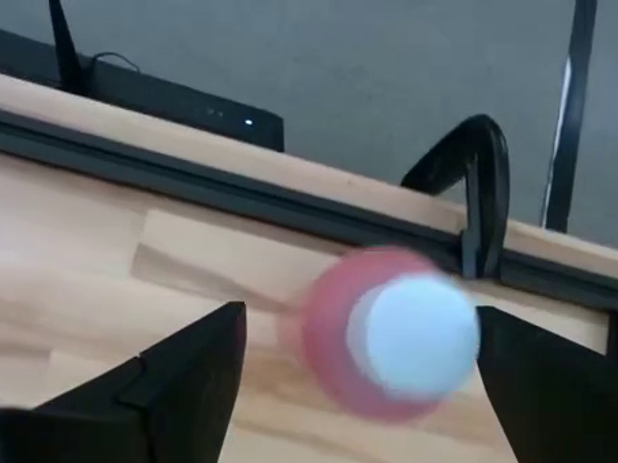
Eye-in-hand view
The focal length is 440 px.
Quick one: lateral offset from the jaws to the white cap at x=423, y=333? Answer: 14 mm right.
